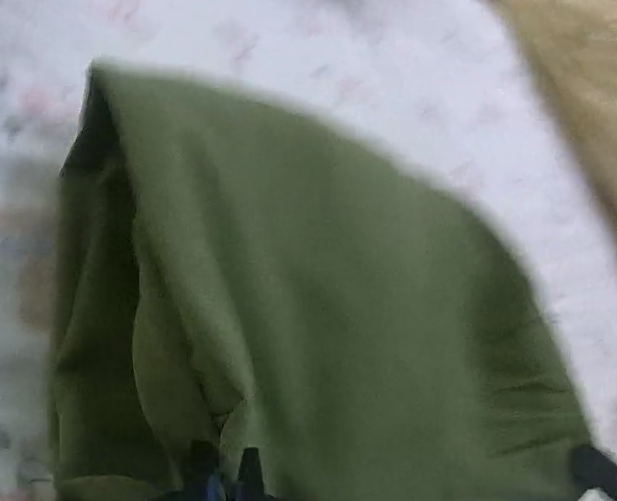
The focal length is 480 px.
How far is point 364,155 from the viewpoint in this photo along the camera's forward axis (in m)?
0.23

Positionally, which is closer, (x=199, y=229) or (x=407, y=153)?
(x=199, y=229)

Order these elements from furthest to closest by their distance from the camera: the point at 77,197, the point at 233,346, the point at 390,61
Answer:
the point at 390,61
the point at 77,197
the point at 233,346

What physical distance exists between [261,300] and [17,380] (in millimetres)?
103

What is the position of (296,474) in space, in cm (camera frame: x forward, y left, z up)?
(15.1, 0.2, -7.6)

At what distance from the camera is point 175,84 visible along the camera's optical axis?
0.587 feet

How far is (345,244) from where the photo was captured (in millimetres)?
198

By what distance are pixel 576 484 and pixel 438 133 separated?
314 millimetres

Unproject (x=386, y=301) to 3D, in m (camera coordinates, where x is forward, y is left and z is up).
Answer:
(0.201, -0.033, -0.021)

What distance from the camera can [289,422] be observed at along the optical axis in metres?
0.15

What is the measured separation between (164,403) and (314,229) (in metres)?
0.09

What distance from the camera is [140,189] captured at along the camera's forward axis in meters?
0.14

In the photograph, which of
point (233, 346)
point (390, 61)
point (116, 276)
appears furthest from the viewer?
point (390, 61)

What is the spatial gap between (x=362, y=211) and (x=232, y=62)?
163mm

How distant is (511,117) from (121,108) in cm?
52.3

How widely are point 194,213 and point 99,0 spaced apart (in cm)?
21.3

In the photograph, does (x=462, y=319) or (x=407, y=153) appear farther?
(x=407, y=153)

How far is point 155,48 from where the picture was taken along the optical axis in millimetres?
273

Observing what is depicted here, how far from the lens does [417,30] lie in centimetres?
49.0

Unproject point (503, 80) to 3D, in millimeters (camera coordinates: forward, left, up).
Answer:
(591, -271, 240)

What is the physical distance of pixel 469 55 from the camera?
0.55m

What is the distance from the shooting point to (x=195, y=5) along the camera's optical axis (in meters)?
0.31

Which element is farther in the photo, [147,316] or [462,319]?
[462,319]
